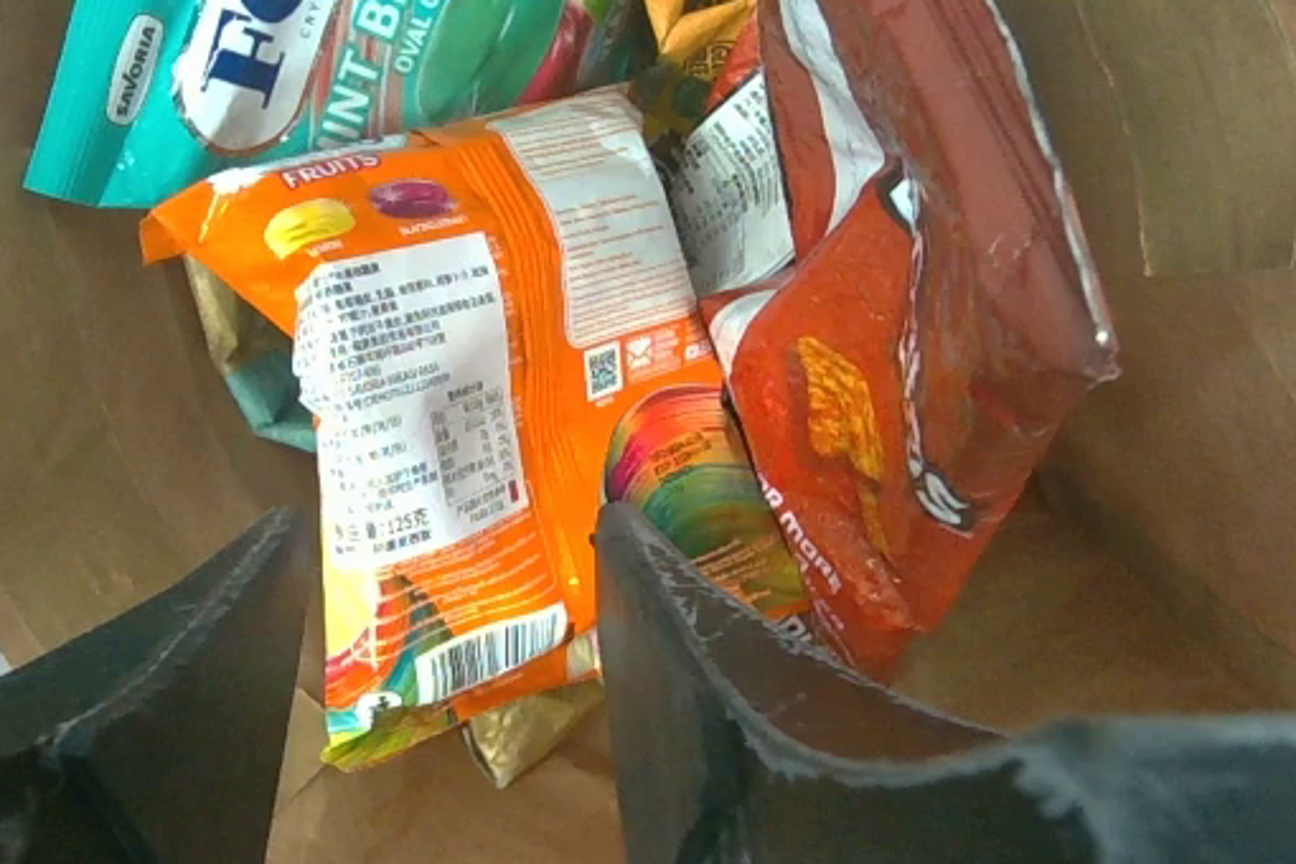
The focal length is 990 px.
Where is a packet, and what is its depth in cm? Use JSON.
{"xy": [479, 285], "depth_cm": 20.3}
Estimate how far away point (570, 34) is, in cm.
25.9
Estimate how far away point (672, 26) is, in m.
0.244
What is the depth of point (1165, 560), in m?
0.200
